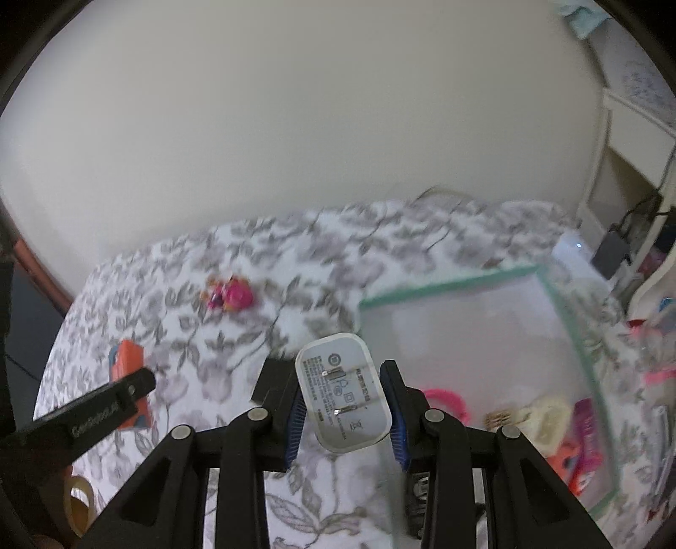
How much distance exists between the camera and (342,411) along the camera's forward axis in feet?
0.272

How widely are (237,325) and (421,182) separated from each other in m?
0.380

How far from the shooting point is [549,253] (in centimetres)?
30.1

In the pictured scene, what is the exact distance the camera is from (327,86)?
0.978 ft

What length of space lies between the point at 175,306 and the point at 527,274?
0.516 m

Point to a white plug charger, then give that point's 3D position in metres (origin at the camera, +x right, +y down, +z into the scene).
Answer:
(343, 390), at (0.000, 0.032, 0.086)

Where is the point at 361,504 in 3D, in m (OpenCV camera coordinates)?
(0.017, 0.183, 0.176)

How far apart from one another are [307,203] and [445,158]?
26.4 centimetres

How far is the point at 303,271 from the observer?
35.3cm

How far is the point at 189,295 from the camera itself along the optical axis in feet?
1.221

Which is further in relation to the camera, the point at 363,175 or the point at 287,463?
the point at 363,175

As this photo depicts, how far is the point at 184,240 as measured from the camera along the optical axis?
19.09 inches

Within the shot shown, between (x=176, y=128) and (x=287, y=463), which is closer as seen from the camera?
(x=287, y=463)

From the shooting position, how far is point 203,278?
15.35 inches

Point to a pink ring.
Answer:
[448,401]

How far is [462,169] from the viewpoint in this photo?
0.385 metres

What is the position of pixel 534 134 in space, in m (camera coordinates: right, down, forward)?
(0.340, -0.290, 0.298)

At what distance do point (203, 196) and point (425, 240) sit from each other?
1.433ft
